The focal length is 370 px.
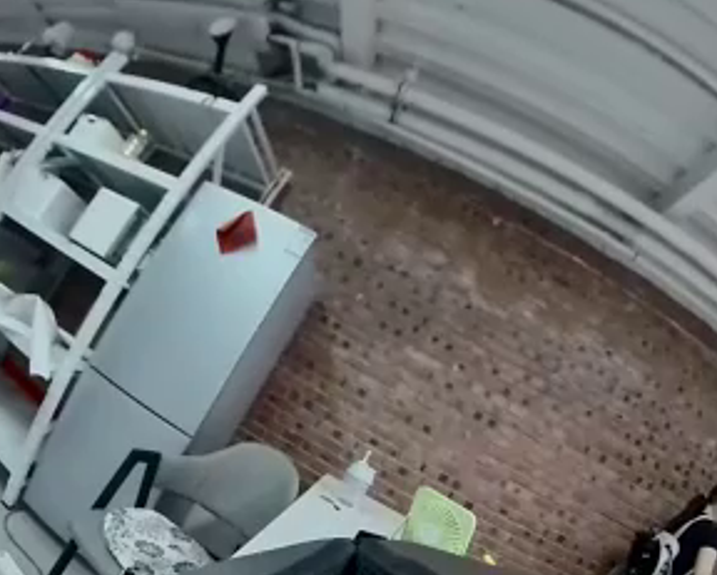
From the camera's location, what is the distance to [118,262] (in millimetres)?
1420

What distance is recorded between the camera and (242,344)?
1253mm

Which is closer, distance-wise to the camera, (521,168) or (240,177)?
(521,168)

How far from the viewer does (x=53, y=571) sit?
0.681 meters

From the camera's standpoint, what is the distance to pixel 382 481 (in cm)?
164.0

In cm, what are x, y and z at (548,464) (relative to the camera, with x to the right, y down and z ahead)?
(98.8, 87.4, 167.0)

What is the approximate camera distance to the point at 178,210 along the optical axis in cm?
147.9

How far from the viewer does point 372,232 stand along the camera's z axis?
209.7 centimetres

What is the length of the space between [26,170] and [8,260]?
1.600 feet

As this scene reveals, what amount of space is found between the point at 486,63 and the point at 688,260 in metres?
1.542

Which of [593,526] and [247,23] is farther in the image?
[247,23]

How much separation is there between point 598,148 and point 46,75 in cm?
337.8

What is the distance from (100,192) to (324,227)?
112.8 cm

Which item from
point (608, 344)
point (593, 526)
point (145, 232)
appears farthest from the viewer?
point (608, 344)

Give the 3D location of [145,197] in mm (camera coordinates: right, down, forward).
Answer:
(-976, -443, 1627)

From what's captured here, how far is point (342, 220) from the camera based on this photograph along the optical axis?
83.50 inches

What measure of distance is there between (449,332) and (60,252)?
230.0cm

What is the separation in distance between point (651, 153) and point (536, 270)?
36.51 inches

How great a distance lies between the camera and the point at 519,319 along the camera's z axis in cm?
193.5

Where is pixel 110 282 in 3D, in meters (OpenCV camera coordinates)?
(-0.922, -0.046, 1.269)

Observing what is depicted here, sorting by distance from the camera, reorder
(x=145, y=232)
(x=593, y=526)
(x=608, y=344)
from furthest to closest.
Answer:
1. (x=608, y=344)
2. (x=593, y=526)
3. (x=145, y=232)

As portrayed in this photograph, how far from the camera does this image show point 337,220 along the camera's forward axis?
2121 mm

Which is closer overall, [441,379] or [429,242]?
[441,379]
